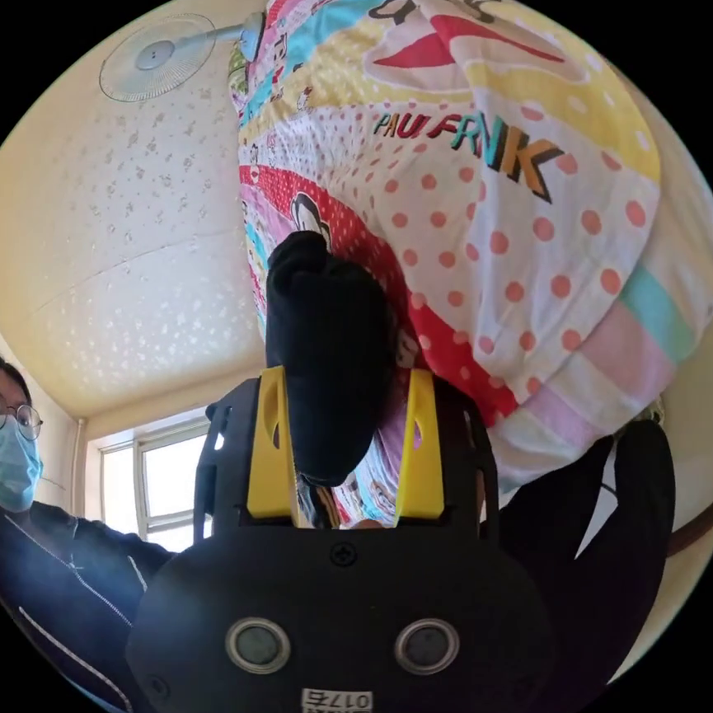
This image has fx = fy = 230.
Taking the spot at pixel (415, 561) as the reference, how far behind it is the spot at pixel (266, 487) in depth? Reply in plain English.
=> The range offset of the spot at pixel (266, 487) beyond the spot at pixel (415, 561) is 21 mm.
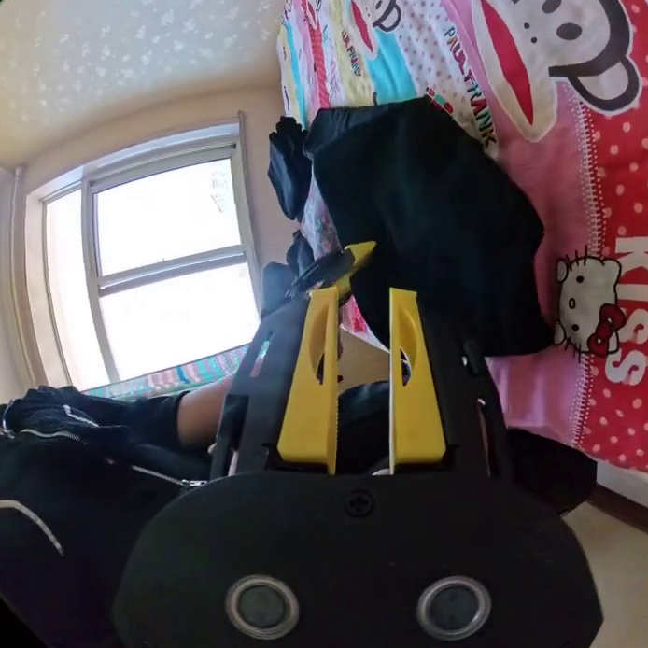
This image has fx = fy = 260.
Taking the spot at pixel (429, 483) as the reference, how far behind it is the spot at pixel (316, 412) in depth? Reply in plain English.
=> The range offset of the spot at pixel (316, 412) beyond the spot at pixel (429, 483) is 25 mm.
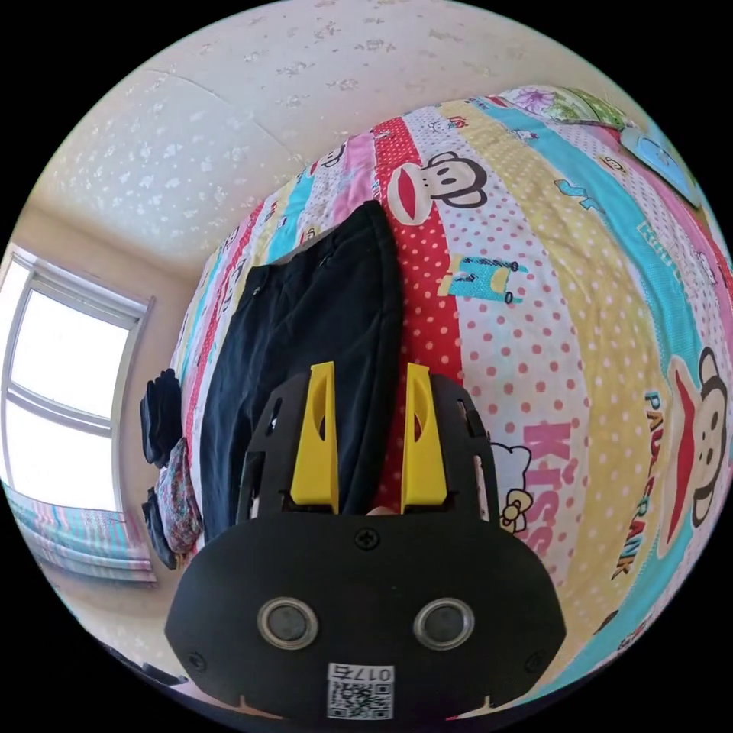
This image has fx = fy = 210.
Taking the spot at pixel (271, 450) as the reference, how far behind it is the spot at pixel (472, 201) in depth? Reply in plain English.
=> The range offset of the spot at pixel (472, 201) beyond the spot at pixel (271, 450) is 115 mm.
